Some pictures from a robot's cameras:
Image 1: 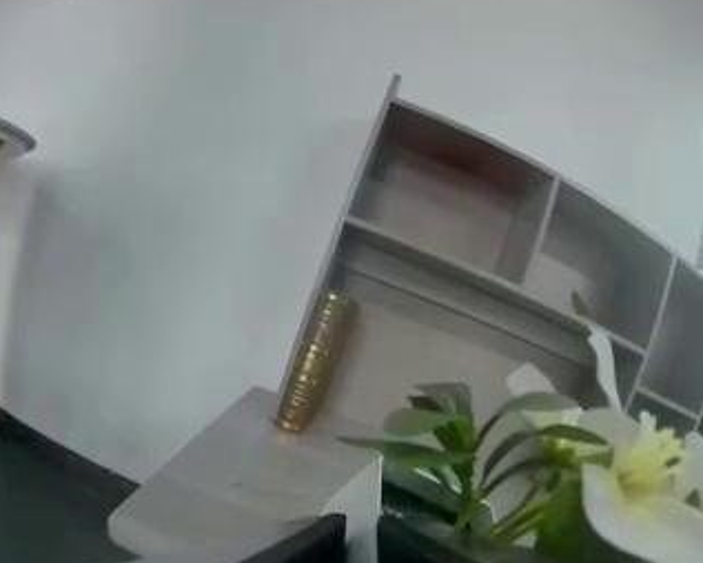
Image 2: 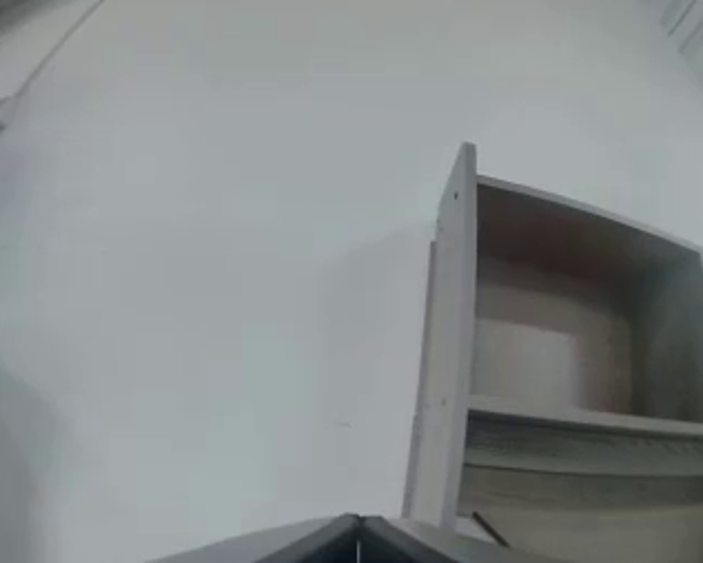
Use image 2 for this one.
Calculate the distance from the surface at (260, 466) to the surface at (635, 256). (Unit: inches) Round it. My estimate is 21 inches.
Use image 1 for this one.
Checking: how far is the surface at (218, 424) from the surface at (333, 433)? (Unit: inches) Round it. I'd say 8 inches.
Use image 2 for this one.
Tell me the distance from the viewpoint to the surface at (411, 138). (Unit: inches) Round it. Around 21 inches.
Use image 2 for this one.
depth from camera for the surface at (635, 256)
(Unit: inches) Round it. 14 inches, roughly.
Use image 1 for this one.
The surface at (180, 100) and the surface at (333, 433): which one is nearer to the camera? The closer one is the surface at (333, 433).
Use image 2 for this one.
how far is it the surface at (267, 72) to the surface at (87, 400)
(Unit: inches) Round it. About 25 inches apart.
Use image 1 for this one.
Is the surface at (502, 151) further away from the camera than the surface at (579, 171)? No.
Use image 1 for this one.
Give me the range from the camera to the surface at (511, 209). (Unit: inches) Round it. The surface at (511, 209) sits about 26 inches away.
